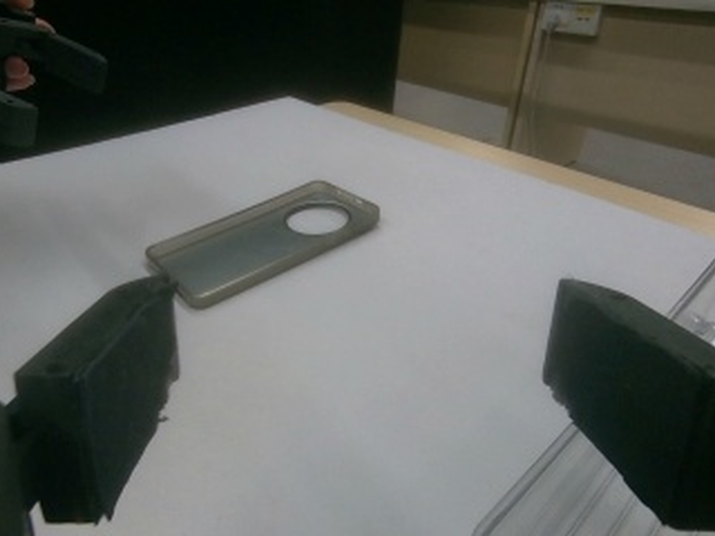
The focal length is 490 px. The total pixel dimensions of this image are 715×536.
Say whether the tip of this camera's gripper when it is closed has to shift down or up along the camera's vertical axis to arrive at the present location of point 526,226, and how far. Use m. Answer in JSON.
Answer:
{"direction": "up", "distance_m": 0.039}

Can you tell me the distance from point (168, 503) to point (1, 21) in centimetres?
30.3

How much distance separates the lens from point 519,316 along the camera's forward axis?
0.297 meters

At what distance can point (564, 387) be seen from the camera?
0.318 ft

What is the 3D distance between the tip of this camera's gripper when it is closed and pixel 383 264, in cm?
22.8

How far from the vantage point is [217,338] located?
0.273 m

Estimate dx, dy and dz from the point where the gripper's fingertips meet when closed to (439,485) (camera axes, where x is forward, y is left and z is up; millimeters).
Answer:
(89, -34, -83)

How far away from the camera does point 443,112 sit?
7.015ft

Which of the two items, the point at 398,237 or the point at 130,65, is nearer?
the point at 398,237

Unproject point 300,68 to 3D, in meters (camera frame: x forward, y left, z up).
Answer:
(1.236, 0.148, 0.513)

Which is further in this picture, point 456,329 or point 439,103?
point 439,103

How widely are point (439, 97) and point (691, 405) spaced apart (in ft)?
7.243

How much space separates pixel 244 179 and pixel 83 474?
41.6 cm

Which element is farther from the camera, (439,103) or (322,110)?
(439,103)

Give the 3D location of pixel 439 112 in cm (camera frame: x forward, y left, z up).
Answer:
(215.9, -35.1, 67.9)

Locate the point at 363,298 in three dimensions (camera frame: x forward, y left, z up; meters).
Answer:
(0.307, -0.003, -0.019)

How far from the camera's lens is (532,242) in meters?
0.369

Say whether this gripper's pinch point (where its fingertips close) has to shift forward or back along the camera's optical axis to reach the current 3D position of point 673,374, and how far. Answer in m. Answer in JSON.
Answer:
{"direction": "back", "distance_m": 0.042}

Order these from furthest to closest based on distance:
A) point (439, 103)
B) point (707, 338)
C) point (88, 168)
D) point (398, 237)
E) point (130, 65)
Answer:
point (439, 103)
point (130, 65)
point (88, 168)
point (398, 237)
point (707, 338)

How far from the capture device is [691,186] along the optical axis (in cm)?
193.3

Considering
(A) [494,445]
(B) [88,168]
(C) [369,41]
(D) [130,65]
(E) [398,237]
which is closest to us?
(A) [494,445]

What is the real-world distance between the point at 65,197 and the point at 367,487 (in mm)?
374

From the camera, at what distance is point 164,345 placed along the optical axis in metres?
0.085

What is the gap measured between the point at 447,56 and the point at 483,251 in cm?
173.7

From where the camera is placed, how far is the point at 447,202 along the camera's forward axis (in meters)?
0.423

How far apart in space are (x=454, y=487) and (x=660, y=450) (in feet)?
0.470

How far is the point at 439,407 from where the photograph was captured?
0.778ft
